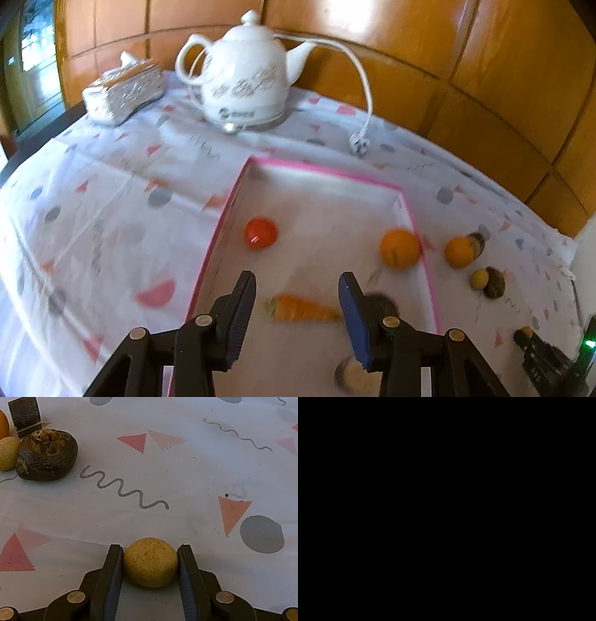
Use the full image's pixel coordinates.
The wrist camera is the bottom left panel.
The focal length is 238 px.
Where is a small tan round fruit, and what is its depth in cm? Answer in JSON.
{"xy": [150, 562], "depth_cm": 10.5}
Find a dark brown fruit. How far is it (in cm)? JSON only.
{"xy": [48, 455], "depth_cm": 14.9}
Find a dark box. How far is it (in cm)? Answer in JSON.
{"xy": [26, 414], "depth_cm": 17.9}
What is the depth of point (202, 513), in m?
0.14
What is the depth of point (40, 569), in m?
0.11
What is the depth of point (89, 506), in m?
0.14
